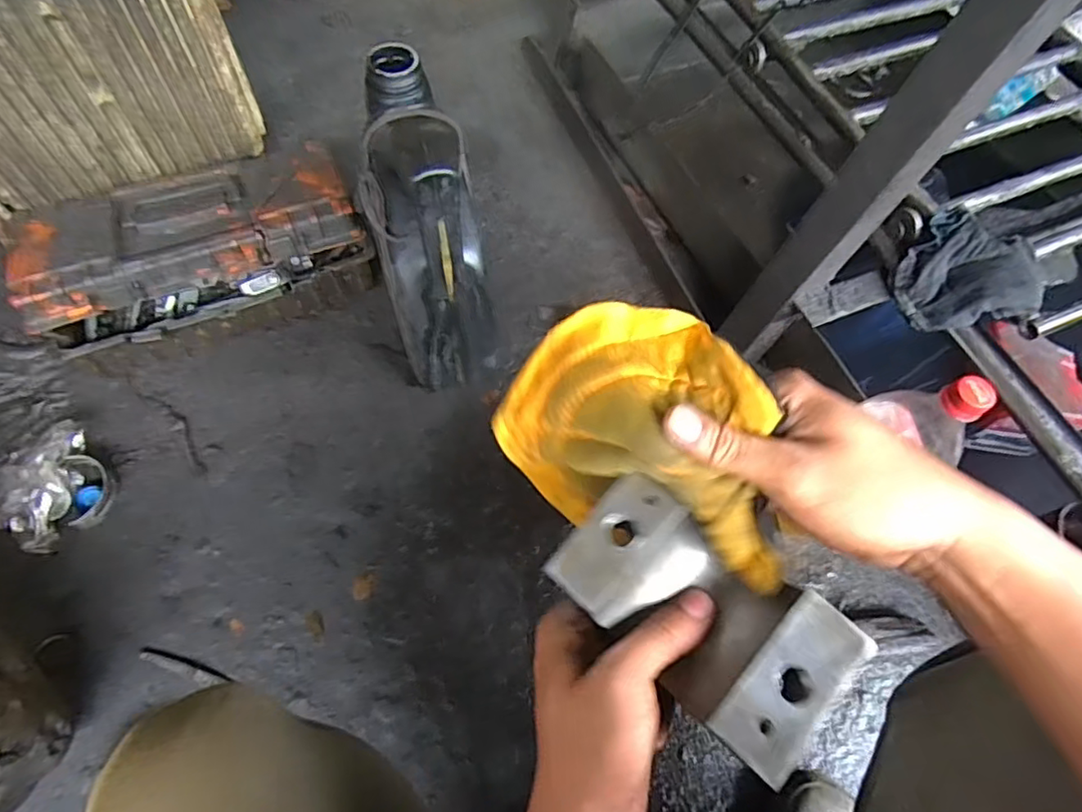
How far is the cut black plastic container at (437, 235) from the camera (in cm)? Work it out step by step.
Opposite edges: (387, 41), (450, 387)
Actual size ≈ 38.6 cm
Size in pixels = √((450 - 387)² + (387 - 41)²) = 352 px
Focal length ≈ 590 px
Distance = focal length × actual size / size in pixels = 590 × 38.6 / 352 = 64.7 cm
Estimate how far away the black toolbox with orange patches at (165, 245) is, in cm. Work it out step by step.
Opposite edges: (7, 301), (358, 214)
Actual size ≈ 45.5 cm
Size in pixels = √((358 - 7)² + (301 - 214)²) = 362 px
Distance = focal length × actual size / size in pixels = 590 × 45.5 / 362 = 74.2 cm
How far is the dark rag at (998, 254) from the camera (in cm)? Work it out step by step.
Opposite edges: (892, 286), (1076, 265)
Actual size ≈ 20.1 cm
Size in pixels = √((1076 - 892)² + (286 - 265)²) = 185 px
Distance = focal length × actual size / size in pixels = 590 × 20.1 / 185 = 64.1 cm
